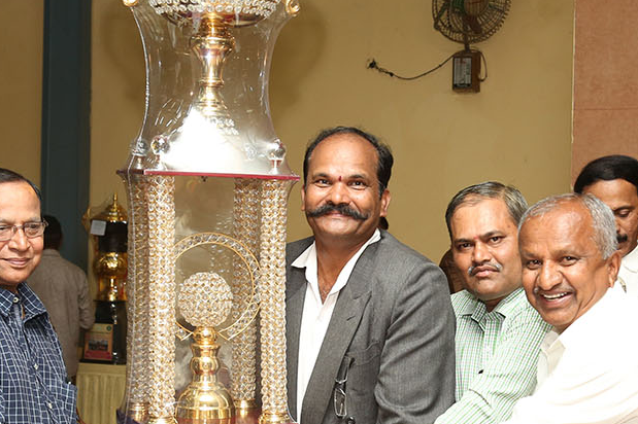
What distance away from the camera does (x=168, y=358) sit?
2404mm

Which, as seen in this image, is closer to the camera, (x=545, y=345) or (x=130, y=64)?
(x=545, y=345)

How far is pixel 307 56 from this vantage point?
7.69 metres

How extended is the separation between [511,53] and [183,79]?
492 centimetres

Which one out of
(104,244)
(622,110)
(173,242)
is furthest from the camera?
(104,244)

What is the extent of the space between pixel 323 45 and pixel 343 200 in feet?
17.1

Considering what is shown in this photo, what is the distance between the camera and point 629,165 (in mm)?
3431

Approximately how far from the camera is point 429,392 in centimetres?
252

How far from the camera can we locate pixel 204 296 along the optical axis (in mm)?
2468

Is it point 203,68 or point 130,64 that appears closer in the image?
point 203,68

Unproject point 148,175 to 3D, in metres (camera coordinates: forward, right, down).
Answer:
(2.38, -0.34, -0.07)

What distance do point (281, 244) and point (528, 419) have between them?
0.61m

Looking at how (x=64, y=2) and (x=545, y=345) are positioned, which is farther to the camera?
(x=64, y=2)

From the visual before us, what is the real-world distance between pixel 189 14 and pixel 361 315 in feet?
2.37

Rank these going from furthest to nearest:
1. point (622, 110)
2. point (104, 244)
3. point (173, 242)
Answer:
point (104, 244) > point (622, 110) > point (173, 242)

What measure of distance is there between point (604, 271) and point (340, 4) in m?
5.44

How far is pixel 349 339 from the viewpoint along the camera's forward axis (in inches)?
99.5

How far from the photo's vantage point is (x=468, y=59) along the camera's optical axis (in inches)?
284

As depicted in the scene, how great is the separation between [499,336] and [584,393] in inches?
18.5

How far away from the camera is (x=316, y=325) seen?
2619 mm

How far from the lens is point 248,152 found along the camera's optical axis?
2477mm

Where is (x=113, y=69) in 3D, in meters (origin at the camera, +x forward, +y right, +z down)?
(8.02, -1.37, -0.95)

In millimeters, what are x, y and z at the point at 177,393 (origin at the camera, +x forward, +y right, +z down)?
(2474, -296, 381)
